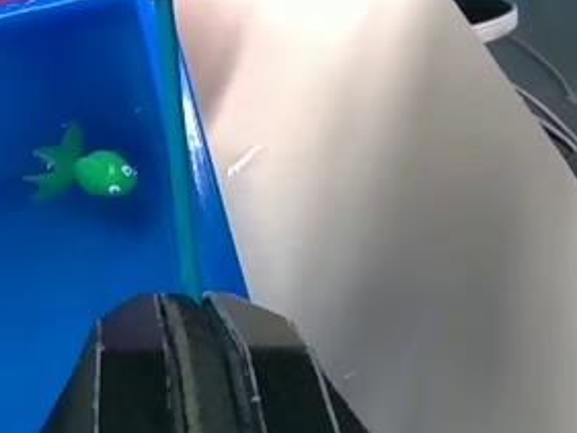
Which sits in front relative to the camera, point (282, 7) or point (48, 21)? Point (48, 21).
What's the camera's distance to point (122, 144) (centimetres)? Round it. 30 centimetres.
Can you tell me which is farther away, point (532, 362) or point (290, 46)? Point (290, 46).
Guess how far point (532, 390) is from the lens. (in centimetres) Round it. 26 centimetres.
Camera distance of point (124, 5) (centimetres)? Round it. 26 centimetres.
